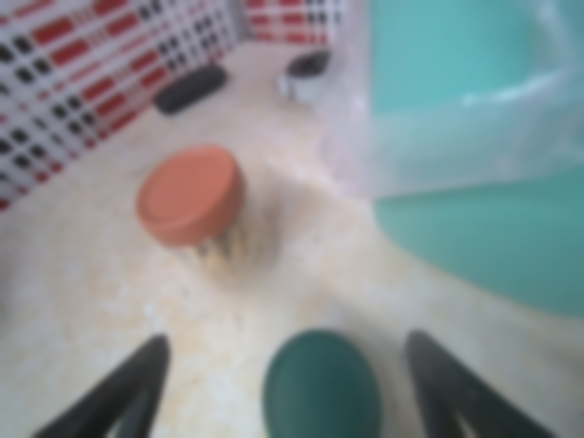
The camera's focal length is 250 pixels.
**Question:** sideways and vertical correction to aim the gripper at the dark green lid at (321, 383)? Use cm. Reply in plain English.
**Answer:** Move the gripper 2.4 cm to the right and 8.8 cm down.

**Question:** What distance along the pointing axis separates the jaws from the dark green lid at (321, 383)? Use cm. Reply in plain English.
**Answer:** 4.3 cm or so.

